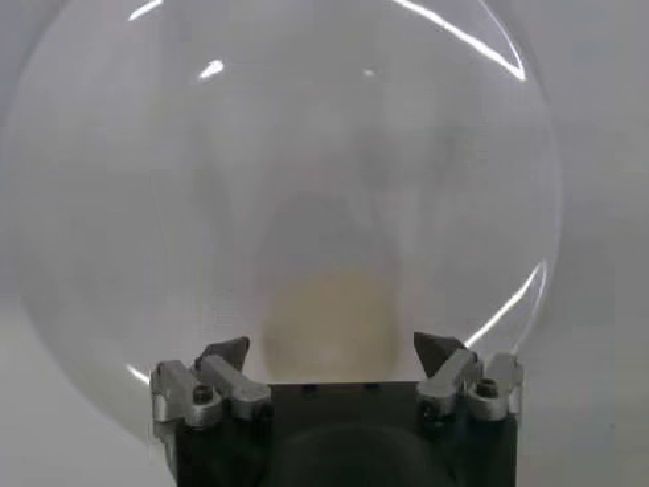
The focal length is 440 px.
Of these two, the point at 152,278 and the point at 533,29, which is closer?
the point at 152,278

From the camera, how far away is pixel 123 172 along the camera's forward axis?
0.259 meters

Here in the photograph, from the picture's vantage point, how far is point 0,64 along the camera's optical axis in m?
0.262

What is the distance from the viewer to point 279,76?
0.270 meters

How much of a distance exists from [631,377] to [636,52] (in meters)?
0.220

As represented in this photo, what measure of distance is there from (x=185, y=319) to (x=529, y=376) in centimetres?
22.2

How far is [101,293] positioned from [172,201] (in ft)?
0.224

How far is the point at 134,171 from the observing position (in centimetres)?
26.1

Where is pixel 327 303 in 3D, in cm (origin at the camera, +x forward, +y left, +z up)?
(26.9, -0.2, -3.7)

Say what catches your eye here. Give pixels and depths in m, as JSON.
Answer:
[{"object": "bun", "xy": [325, 311], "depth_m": 0.269}]

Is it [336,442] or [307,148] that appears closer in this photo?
[336,442]

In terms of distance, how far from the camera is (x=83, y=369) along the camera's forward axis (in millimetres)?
252

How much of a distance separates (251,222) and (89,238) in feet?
0.312

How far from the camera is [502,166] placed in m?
0.274

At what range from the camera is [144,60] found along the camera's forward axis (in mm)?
258

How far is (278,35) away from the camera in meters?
0.269

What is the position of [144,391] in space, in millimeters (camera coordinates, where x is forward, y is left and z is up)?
(256, 107, -88)
